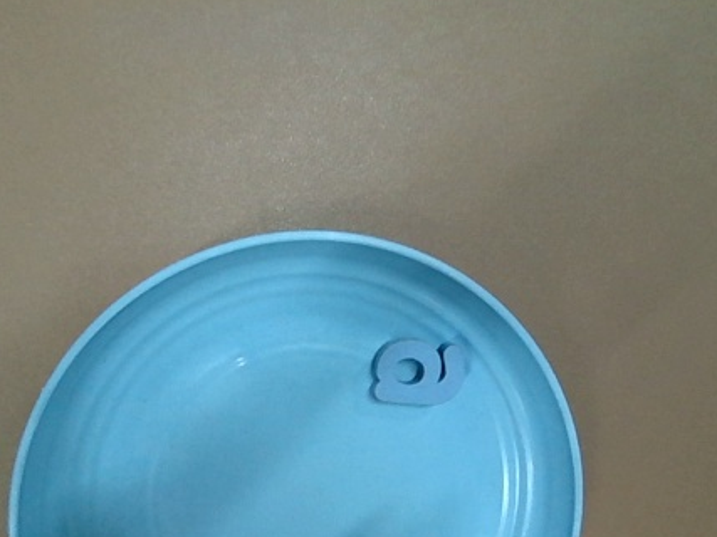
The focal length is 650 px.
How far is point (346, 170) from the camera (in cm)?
23.8
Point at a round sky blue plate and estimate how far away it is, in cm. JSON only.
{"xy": [215, 460], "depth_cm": 23.8}
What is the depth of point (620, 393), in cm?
26.6
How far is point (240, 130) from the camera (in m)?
0.230
